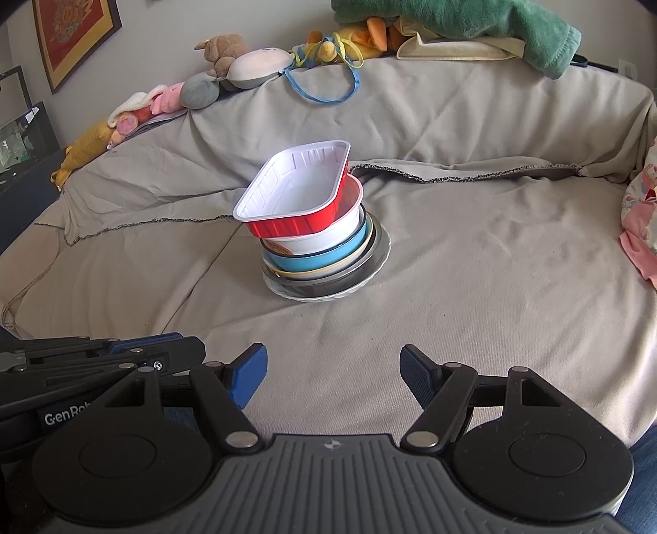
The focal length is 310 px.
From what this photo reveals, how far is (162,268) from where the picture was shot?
608 mm

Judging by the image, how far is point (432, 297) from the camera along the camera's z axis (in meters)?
0.37

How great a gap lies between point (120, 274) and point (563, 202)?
1.01 m

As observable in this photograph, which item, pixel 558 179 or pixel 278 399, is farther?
pixel 558 179

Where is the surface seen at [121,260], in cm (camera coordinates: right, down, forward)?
(-58.0, -4.6, 69.7)

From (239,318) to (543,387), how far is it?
0.41 meters

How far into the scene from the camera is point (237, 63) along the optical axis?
587mm

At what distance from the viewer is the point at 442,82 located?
1.748ft

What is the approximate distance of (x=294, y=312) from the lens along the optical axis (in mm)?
412

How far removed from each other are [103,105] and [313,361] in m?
1.45

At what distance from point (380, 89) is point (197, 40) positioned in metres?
0.70

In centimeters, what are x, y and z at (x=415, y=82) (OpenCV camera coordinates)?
(18.0, -42.2, 55.0)

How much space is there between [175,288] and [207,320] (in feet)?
0.50

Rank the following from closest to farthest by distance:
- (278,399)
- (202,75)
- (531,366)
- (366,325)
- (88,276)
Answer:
(531,366)
(278,399)
(366,325)
(202,75)
(88,276)

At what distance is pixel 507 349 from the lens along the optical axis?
0.960 ft

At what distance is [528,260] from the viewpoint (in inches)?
14.57

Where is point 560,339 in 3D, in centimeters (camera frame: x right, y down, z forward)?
(26.2, 7.2, 27.5)

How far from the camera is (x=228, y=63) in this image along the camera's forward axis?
61.1 centimetres

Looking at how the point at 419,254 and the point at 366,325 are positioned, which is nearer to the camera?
the point at 366,325

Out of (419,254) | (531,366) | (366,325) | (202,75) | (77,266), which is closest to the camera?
(531,366)

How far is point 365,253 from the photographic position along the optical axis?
1.228ft

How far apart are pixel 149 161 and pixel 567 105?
1.21m

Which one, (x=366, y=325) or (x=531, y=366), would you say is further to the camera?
(x=366, y=325)
